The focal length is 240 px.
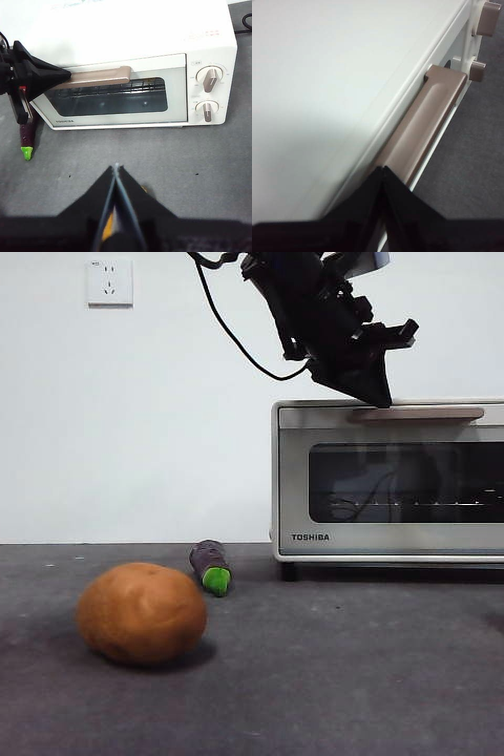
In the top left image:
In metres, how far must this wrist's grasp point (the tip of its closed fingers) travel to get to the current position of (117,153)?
0.357

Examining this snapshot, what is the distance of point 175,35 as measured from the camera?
347 millimetres

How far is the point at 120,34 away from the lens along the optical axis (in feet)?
1.248

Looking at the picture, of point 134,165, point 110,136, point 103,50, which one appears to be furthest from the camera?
point 110,136

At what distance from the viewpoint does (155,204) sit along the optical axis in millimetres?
89

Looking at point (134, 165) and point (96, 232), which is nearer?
point (96, 232)

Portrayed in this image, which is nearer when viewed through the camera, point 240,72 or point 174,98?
point 174,98

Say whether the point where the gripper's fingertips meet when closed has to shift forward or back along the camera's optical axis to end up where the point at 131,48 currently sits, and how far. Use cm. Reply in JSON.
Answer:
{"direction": "forward", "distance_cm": 21.8}

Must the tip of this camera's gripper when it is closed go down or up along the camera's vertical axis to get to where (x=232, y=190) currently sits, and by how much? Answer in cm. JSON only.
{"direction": "down", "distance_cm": 8.2}

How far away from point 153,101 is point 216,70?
12.2cm

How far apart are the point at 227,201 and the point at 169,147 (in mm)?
138

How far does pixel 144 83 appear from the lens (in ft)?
1.298

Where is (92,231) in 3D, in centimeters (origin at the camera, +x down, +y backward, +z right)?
(2.9, -6.5, -0.9)

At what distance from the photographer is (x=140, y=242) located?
73 millimetres

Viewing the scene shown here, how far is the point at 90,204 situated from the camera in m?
0.086

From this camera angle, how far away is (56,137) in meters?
0.547

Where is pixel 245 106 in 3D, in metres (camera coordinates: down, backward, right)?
(-0.040, -0.493, 0.244)

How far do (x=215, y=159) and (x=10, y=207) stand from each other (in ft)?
1.331

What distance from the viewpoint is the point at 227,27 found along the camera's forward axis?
1.091 feet

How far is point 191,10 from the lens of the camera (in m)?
0.375

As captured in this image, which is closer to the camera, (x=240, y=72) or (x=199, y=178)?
(x=199, y=178)

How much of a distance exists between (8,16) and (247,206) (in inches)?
32.71

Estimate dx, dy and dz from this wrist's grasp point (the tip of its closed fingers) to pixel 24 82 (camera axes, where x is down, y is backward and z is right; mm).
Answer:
(-85, -186, -134)

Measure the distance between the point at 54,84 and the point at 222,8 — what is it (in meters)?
0.276

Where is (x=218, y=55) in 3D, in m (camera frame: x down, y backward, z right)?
(-0.095, -0.325, 0.125)

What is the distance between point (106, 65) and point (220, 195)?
0.925 feet

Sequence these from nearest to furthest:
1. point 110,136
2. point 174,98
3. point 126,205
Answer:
point 126,205 < point 174,98 < point 110,136
